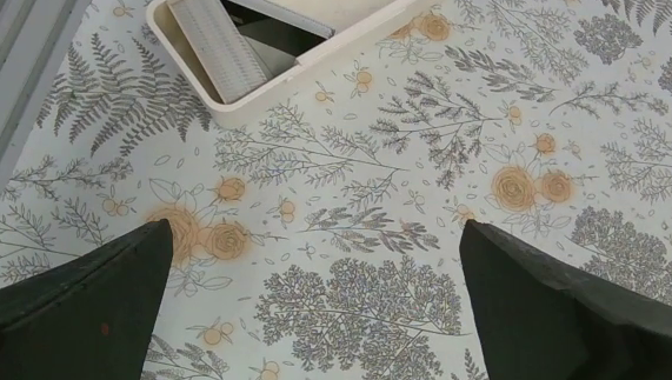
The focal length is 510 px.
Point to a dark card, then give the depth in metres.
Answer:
[271, 27], 0.376 metres

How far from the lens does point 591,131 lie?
1.504 ft

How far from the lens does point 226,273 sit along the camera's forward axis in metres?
0.364

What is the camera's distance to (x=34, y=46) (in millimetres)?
387

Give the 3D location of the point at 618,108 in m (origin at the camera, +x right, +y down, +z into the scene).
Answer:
(0.263, -0.076, 0.471)

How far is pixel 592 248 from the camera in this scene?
1.404 ft

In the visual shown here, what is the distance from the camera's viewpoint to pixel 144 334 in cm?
12.7

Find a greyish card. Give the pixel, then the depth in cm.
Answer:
[220, 48], 34.5 cm

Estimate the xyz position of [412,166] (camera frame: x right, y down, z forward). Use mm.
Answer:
(62, -19, 414)

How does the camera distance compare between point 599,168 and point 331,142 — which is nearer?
point 331,142

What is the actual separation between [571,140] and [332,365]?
0.285 meters

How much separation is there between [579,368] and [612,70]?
47.8 centimetres

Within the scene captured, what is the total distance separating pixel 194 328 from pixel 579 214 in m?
0.325

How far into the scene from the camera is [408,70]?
43.7 cm

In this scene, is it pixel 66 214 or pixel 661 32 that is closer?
pixel 66 214

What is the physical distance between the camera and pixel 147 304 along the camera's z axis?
5.07 inches

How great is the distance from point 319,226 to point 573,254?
21.4 cm

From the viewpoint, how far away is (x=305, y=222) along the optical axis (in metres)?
0.385

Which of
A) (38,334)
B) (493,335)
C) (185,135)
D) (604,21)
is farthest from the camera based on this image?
(604,21)
